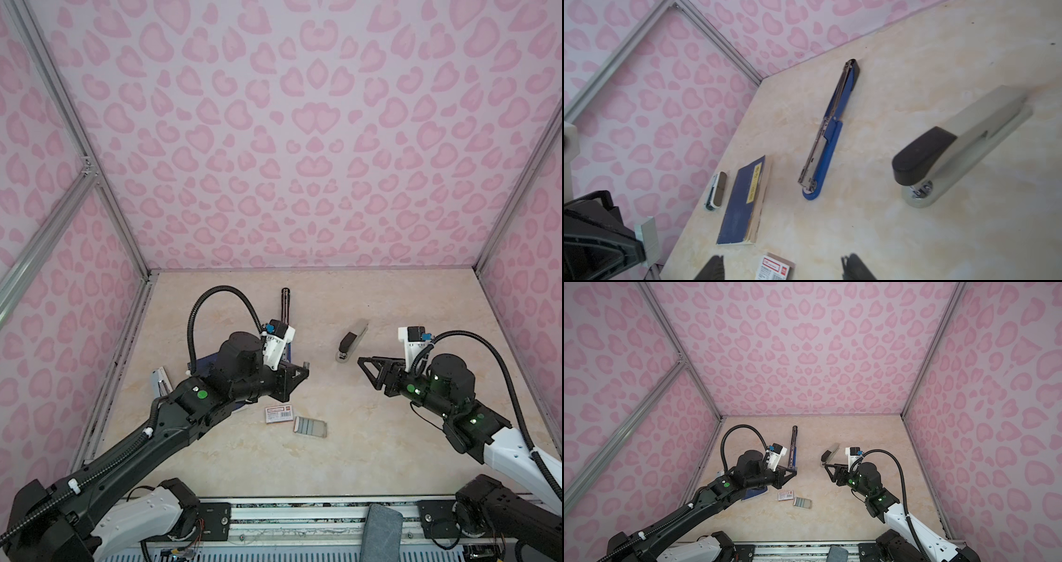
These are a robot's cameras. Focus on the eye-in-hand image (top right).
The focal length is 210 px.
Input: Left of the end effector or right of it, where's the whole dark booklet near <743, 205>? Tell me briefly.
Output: Left.
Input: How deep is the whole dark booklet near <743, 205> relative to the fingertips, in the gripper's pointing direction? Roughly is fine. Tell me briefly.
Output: Still 31 cm.
